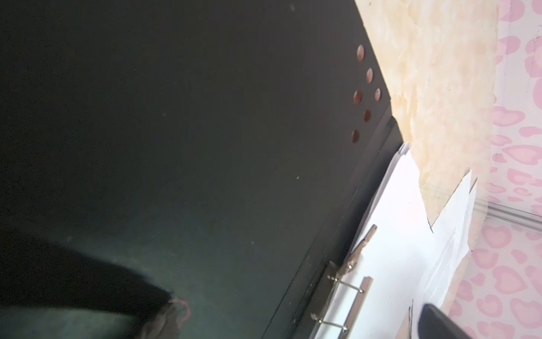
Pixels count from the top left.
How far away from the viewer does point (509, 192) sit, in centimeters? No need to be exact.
64 centimeters.
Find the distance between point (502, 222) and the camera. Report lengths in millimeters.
711 millimeters from the camera.
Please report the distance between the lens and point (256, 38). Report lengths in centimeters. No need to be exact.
Approximately 9 centimeters.
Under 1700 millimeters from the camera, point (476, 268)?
Yes
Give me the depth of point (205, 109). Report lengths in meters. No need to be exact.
Close to 0.08 meters.
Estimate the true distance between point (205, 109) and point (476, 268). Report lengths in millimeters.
roughly 945 millimeters
